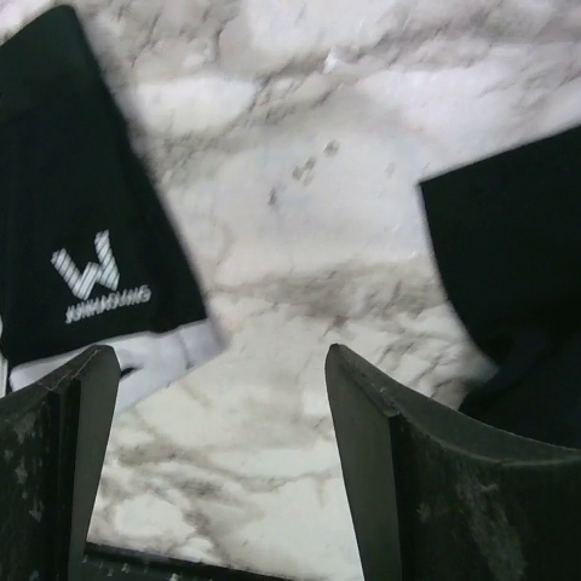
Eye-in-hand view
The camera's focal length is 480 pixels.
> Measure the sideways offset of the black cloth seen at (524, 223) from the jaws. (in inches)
Right 5.2 inches
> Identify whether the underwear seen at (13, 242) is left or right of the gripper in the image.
Left
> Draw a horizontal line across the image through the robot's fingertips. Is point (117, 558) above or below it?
Below
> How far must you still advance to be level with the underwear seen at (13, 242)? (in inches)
4.1 inches
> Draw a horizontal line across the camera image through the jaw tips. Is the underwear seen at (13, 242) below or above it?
Above
